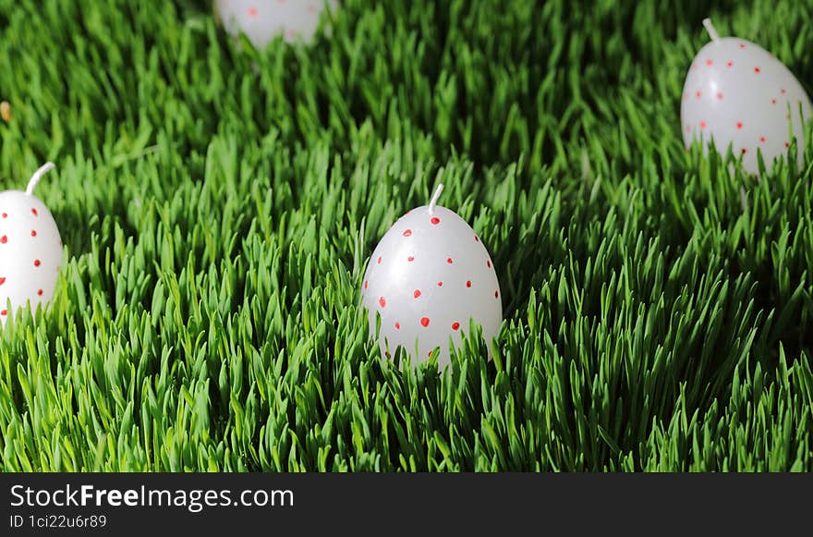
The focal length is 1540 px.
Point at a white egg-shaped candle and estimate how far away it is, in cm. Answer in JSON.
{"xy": [430, 285], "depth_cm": 49.4}
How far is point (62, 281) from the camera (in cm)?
52.9
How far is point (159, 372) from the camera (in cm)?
51.1
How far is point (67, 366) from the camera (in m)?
0.50
